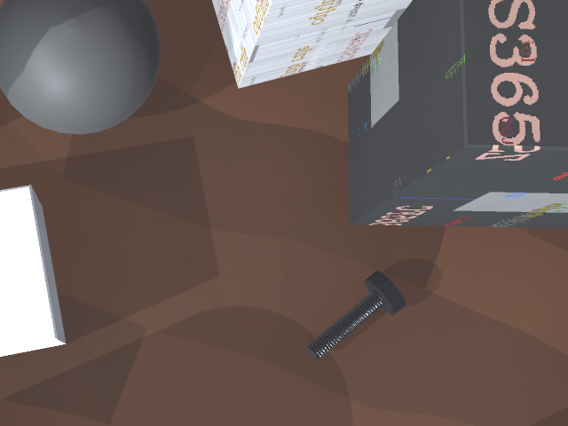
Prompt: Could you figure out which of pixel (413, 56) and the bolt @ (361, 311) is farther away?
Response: The bolt @ (361, 311)

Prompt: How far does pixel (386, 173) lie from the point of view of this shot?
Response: 15.7 inches

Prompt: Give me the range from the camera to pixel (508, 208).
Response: 16.5 inches

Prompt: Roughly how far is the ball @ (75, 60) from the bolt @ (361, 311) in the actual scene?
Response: 6.1 inches

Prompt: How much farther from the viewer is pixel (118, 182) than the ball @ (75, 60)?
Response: 2.4 inches

